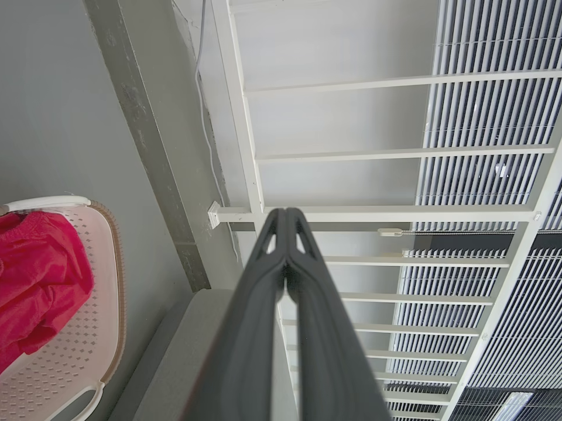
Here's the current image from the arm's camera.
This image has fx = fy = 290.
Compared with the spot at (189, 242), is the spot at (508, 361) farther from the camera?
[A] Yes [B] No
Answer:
A
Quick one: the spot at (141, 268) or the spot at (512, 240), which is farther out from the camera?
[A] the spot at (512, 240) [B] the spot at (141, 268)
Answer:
A
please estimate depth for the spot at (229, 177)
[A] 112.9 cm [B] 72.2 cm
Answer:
A
